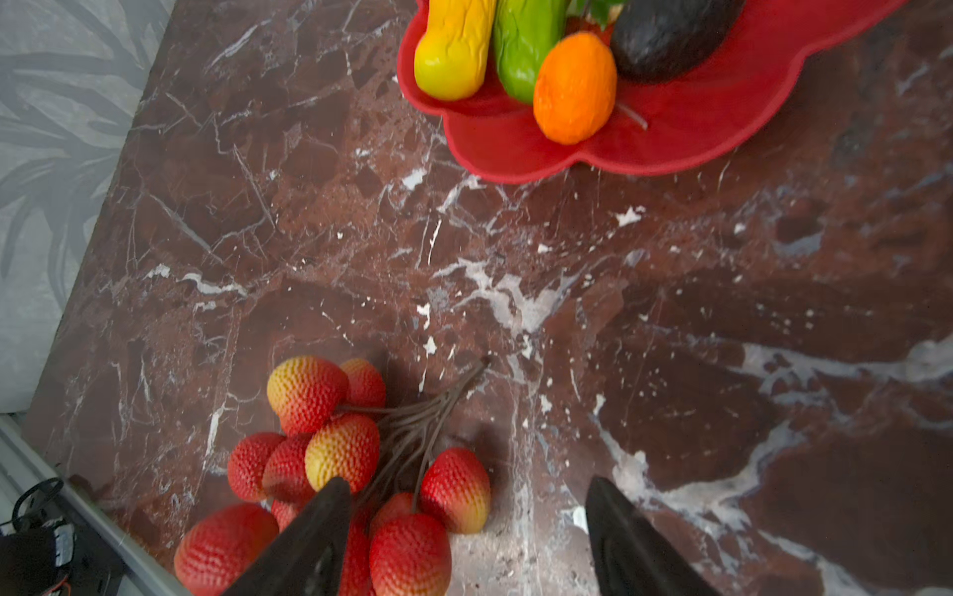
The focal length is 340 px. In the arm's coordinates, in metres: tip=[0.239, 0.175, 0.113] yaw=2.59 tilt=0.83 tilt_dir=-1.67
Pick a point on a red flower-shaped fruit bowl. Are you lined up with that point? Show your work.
Red flower-shaped fruit bowl: at (515, 149)
Going straight down, the gripper lands at: (541, 443)
Error right in the picture ≈ 0.000 m
Error up in the picture ≈ 0.158 m
Picture right, in the arm's axes = (cos(yaw), sin(yaw)) = (cos(2.59), sin(2.59)) = (-0.852, 0.524)
Picture up, in the arm's axes = (-sin(yaw), cos(yaw)) = (-0.524, -0.852)
Move = error right · picture right + error up · picture up = 0.000 · (-0.852, 0.524) + 0.158 · (-0.524, -0.852) = (-0.083, -0.135) m
Target = tip + move = (0.239, 0.175) + (-0.083, -0.135) = (0.156, 0.040) m
Distance to move = √((-0.083)² + (-0.135)²) = 0.158 m
Lined up (within 0.02 m)? 0.158 ≥ 0.02, so no
